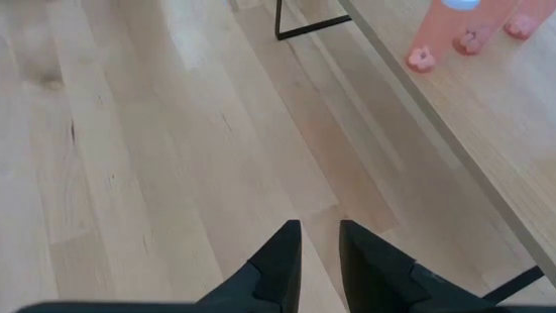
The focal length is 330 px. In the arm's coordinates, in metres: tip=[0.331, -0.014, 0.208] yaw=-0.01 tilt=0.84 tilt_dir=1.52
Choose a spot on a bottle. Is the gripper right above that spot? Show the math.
Bottle: pixel (432, 45)
Where the gripper would land: (288, 309)
Gap right in the image ≈ 0.098 m
Gap up in the image ≈ 0.162 m
Image right, in the arm's axes = (cos(yaw), sin(yaw)) = (cos(-0.01), sin(-0.01)) = (1.000, -0.010)
Image up, in the arm's axes = (-sin(yaw), cos(yaw)) = (0.010, 1.000)
Move = gap right × image right + gap up × image up = 0.098 × (1.000, -0.010) + 0.162 × (0.010, 1.000) = (0.100, 0.161) m
New position = tip + move = (0.331, -0.014) + (0.100, 0.161) = (0.431, 0.147) m
Length of the move = √(0.100² + 0.161²) = 0.190 m
Lined up (within 0.02 m)? 0.190 ≥ 0.02, so no
